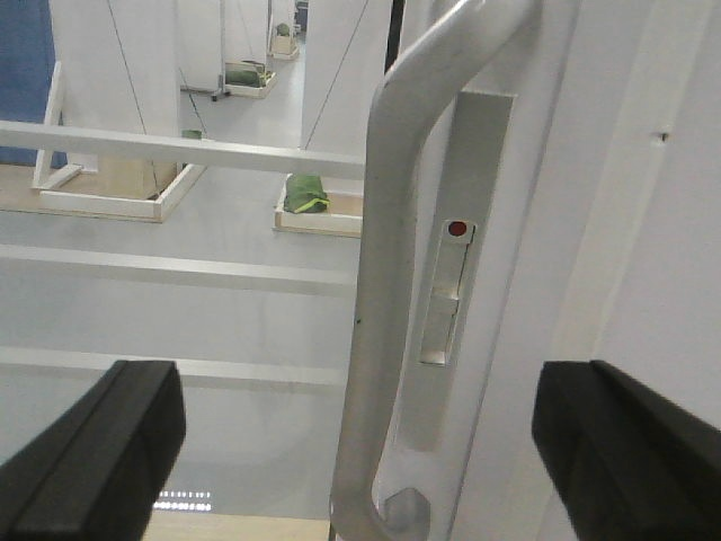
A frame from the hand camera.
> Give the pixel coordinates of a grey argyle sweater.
Grey argyle sweater not found
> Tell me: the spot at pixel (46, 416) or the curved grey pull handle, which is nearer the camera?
curved grey pull handle
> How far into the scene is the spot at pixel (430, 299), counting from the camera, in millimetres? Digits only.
286
